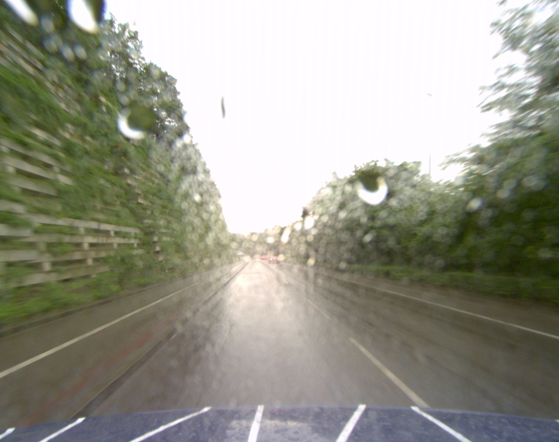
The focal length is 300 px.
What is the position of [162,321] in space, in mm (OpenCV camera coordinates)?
(-2737, 2337, 6585)

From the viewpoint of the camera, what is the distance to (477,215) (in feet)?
41.6

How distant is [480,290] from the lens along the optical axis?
885cm

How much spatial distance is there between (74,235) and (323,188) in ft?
68.2

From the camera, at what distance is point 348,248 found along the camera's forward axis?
2446 cm

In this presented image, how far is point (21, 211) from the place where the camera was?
7298mm

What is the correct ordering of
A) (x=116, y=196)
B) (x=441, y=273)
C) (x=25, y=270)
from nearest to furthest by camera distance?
1. (x=25, y=270)
2. (x=441, y=273)
3. (x=116, y=196)

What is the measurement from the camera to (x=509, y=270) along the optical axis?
10403 millimetres

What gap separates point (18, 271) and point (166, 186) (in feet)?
64.6

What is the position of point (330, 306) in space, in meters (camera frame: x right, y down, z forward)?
(1.52, 2.60, 8.96)

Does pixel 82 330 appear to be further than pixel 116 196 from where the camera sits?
No

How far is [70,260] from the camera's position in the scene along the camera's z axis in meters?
9.66

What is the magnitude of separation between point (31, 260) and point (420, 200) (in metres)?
14.5

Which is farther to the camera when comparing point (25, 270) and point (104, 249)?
point (104, 249)

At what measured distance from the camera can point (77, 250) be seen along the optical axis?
10.7 metres

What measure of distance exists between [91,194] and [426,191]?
14.6m

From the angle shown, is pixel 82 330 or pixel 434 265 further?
pixel 434 265

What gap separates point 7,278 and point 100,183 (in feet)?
28.8

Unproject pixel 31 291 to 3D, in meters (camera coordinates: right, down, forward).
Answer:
(-6.40, 1.80, 7.16)

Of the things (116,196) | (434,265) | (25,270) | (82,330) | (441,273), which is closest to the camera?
(82,330)

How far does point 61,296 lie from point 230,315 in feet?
13.7

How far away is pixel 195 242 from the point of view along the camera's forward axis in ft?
90.0

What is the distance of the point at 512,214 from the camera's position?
10996mm
